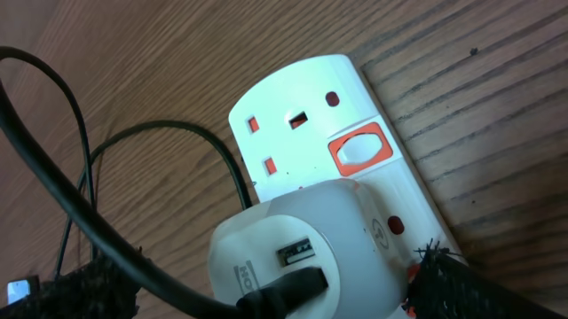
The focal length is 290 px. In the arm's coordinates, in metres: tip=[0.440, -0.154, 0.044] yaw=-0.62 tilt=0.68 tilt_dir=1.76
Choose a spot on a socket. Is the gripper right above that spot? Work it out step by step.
Socket: pixel (305, 105)
Spot straight below the gripper: (280, 263)
Gap right in the picture ≈ -0.005 m (measured in the arm's xy plane; from this camera angle, the point appears right of the landing spot)
Gap up in the picture ≈ 0.058 m
Picture right, in the arm's axes = (cos(yaw), sin(yaw)) = (cos(-0.62), sin(-0.62)) = (0.814, -0.581)
Picture up, in the arm's axes = (-sin(yaw), cos(yaw)) = (0.581, 0.814)
Move = gap right × picture right + gap up × picture up = -0.005 × (0.814, -0.581) + 0.058 × (0.581, 0.814) = (0.030, 0.050) m
New position = tip + move = (0.440, -0.154) + (0.030, 0.050) = (0.470, -0.104) m
Distance to move = √(0.030² + 0.050²) = 0.058 m
Lined up (within 0.02 m)? 0.058 ≥ 0.02, so no
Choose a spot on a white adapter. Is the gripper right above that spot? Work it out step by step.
White adapter: pixel (293, 244)
Spot straight below the gripper: (280, 263)
Gap right in the picture ≈ 0.006 m
Gap up in the picture ≈ 0.008 m
Picture right, in the arm's axes = (cos(yaw), sin(yaw)) = (cos(-0.62), sin(-0.62)) = (0.814, -0.581)
Picture up, in the arm's axes = (-sin(yaw), cos(yaw)) = (0.581, 0.814)
Move = gap right × picture right + gap up × picture up = 0.006 × (0.814, -0.581) + 0.008 × (0.581, 0.814) = (0.010, 0.003) m
New position = tip + move = (0.440, -0.154) + (0.010, 0.003) = (0.450, -0.151) m
Distance to move = √(0.010² + 0.003²) = 0.010 m
Lined up (within 0.02 m)? 0.010 < 0.02, so yes
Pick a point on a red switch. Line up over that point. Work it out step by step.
Red switch: pixel (414, 271)
Spot straight below the gripper: (280, 263)
Gap right in the picture ≈ 0.038 m
Gap up in the picture ≈ -0.005 m
Picture right, in the arm's axes = (cos(yaw), sin(yaw)) = (cos(-0.62), sin(-0.62)) = (0.814, -0.581)
Picture up, in the arm's axes = (-sin(yaw), cos(yaw)) = (0.581, 0.814)
Move = gap right × picture right + gap up × picture up = 0.038 × (0.814, -0.581) + (-0.005) × (0.581, 0.814) = (0.028, -0.026) m
New position = tip + move = (0.440, -0.154) + (0.028, -0.026) = (0.468, -0.180) m
Distance to move = √(0.028² + (-0.026)²) = 0.038 m
Lined up to begin with (within 0.02 m)? 0.038 ≥ 0.02, so no
